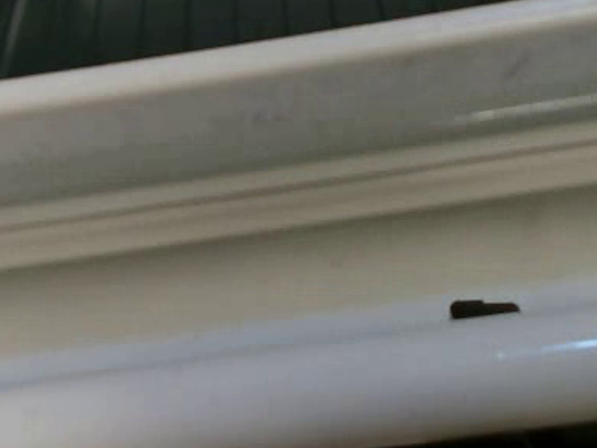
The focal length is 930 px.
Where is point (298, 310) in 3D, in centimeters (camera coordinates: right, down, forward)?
(0.0, 3.6, 39.4)

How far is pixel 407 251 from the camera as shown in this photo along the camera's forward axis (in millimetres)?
404

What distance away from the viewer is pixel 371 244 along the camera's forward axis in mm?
410

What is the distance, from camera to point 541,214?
1.332 feet

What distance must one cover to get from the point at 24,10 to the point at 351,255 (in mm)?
253

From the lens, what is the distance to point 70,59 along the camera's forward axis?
508 millimetres

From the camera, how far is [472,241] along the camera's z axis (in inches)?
15.84

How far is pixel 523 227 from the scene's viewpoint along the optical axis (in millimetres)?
403

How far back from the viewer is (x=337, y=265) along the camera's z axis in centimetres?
40.5

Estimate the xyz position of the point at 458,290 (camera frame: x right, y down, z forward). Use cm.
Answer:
(6.6, 2.8, 38.6)

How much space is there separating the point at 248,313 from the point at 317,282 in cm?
3.2

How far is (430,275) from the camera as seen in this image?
394 mm

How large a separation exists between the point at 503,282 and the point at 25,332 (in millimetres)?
203

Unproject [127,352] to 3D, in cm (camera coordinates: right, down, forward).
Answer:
(-7.1, 5.3, 39.3)

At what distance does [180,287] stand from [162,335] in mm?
24

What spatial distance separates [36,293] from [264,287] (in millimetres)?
102

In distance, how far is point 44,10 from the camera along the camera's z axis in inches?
20.89
